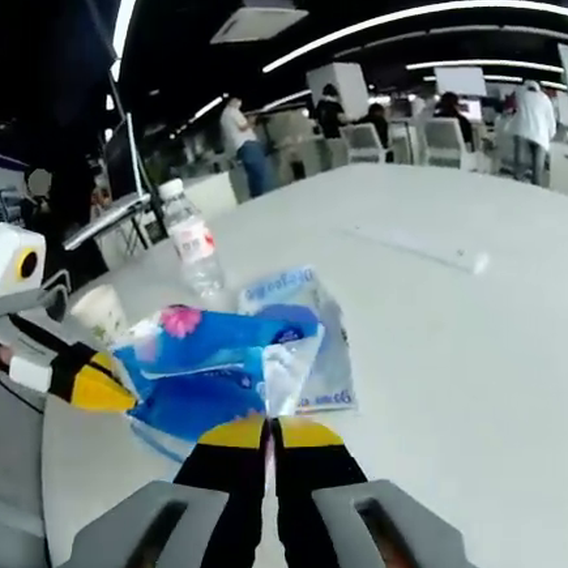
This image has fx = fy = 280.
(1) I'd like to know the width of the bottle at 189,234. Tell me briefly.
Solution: 5.3 cm or so.
